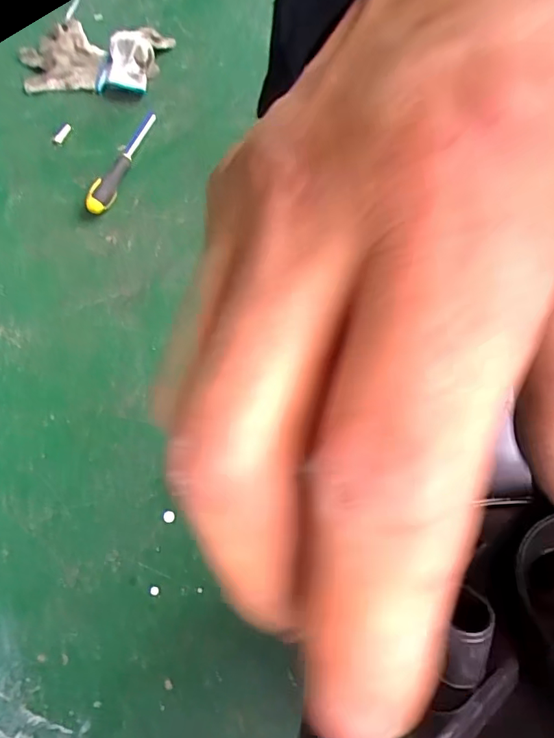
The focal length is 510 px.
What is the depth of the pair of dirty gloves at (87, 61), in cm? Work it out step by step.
Edges: (20, 49), (174, 47)
Physical size ~ 23.8 cm
Size in the image = sqrt((174 - 20)**2 + (49 - 47)**2) = 154 px
Distance = focal length * physical size / size in the image = 510 * 23.8 / 154 = 78.8 cm
